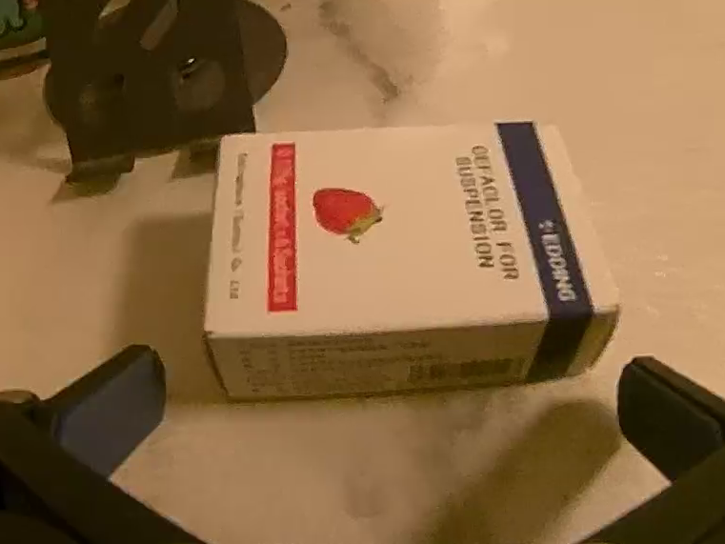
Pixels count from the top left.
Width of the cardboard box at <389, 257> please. around 8.4 cm
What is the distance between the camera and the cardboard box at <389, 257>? around 14.9 cm
